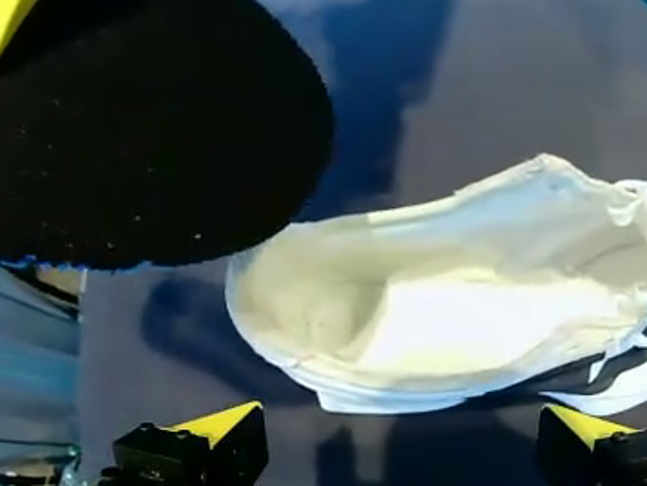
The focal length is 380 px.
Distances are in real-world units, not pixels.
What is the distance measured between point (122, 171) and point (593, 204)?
5.60 inches

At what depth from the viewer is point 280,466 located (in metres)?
0.204

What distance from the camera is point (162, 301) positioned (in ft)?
0.911

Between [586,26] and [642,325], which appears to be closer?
[642,325]

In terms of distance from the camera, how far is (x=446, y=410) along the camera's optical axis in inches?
7.42

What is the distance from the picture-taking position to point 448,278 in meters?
0.188

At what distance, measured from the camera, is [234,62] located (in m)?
0.083

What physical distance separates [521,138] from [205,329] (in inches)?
10.31

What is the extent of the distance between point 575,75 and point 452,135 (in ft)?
0.443

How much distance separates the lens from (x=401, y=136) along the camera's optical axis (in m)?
0.271

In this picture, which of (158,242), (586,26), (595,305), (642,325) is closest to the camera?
(158,242)

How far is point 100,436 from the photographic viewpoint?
0.826ft

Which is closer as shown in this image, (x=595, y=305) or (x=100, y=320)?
(x=595, y=305)

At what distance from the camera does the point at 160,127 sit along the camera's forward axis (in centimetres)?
7.1

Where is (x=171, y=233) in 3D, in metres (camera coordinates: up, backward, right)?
(0.002, -0.072, -0.030)

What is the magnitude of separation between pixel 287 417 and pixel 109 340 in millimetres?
177

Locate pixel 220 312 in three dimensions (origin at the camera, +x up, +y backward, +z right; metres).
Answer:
(-0.047, -0.257, -0.073)

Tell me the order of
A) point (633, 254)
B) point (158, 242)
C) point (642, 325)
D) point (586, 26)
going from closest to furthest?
point (158, 242)
point (642, 325)
point (633, 254)
point (586, 26)

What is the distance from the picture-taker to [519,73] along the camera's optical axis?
26.7cm

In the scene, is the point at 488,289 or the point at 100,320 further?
the point at 100,320

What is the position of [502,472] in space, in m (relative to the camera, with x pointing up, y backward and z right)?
(-0.126, -0.164, 0.093)

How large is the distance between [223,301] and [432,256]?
6.07 inches

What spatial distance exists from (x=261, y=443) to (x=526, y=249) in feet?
0.449
